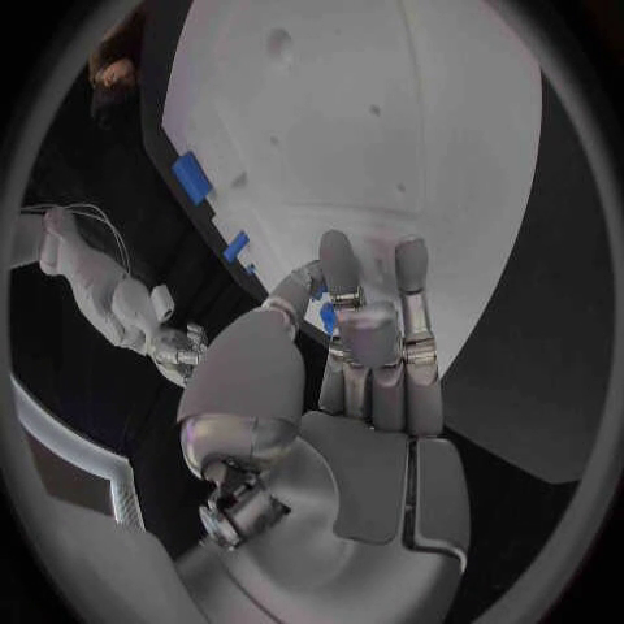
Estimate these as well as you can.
From where the picture was taken, point (462, 356) is about 13.7 centimetres away.
Between point (233, 142) and point (471, 267), the object deeper in the scene is point (233, 142).
Straight-line distance, point (233, 142) to point (471, 267): 19.1 centimetres.
